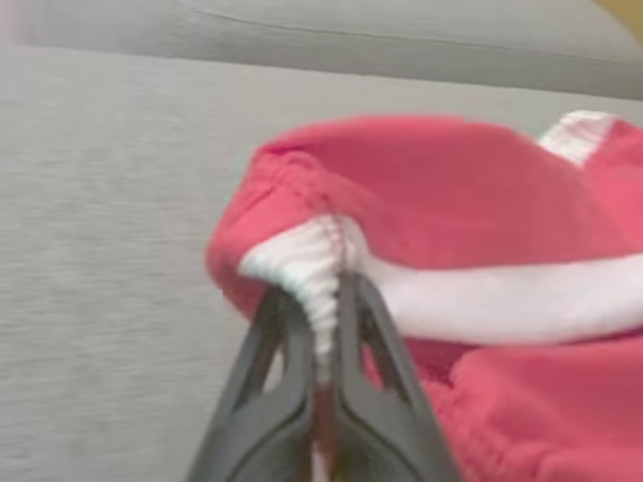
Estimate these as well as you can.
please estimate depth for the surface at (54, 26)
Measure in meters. 0.75 meters
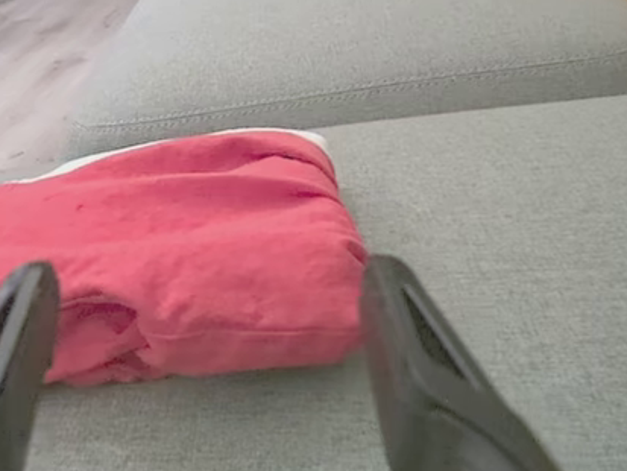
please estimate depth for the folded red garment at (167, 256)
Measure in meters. 0.23 meters
